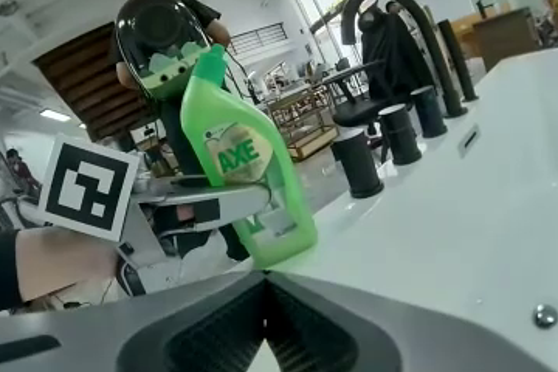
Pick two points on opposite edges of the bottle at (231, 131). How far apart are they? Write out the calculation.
True span ≈ 22.5 cm
Edges: (196, 63), (294, 253)
Span in pixels = √((294 − 196)² + (253 − 63)²) = 214 px
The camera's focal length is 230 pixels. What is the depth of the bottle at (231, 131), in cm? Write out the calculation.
Depth = focal length × true span / span in pixels = 230 × 22.5 / 214 = 24.2 cm
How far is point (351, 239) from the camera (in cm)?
25.1
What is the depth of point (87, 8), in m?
2.137
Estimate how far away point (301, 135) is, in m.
2.930
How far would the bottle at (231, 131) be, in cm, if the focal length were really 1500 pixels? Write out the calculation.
Depth = focal length × true span / span in pixels = 1500 × 22.5 / 214 = 157.7 cm
